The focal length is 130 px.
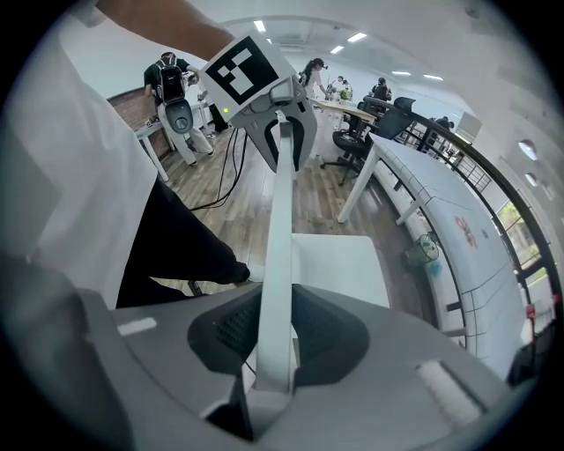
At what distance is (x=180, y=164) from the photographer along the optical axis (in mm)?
1835

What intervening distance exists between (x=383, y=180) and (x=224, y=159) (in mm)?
2306

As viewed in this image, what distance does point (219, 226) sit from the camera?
1.120 m

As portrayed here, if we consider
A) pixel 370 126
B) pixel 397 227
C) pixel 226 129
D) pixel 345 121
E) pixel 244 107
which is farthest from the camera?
pixel 226 129

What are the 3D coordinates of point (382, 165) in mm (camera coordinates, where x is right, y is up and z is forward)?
(1578, 882, 1716)

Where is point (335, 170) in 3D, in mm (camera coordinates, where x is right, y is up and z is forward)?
(751, 711, 1728)

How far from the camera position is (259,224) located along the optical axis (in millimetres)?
1153

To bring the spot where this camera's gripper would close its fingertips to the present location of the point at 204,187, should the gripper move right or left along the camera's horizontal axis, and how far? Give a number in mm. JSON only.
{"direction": "left", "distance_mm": 914}

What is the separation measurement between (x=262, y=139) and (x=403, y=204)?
1.774m

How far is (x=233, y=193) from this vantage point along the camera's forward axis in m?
1.384

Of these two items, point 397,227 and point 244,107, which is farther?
point 397,227

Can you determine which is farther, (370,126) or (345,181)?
(345,181)

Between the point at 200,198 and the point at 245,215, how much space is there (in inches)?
23.86

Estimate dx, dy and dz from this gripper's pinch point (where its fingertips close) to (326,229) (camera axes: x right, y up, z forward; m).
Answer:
(0.399, -0.019, 1.023)

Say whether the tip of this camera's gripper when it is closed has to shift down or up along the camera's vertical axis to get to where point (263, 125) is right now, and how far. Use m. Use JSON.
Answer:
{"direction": "up", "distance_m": 0.190}

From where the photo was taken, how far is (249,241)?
104.8 cm

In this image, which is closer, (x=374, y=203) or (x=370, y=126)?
(x=370, y=126)

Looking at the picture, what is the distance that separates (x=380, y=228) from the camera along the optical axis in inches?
44.86

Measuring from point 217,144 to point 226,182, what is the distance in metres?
1.462

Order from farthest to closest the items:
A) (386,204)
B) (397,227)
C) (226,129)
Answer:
(226,129) → (386,204) → (397,227)

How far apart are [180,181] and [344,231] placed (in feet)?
6.873

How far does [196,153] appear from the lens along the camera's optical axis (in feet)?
6.698

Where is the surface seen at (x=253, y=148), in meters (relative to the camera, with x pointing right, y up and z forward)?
(-0.482, 1.243, 2.087)

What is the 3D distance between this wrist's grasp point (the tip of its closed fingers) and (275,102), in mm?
199

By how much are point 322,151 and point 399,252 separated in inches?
75.42

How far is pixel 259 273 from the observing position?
0.898 metres

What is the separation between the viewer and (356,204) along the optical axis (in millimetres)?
1322
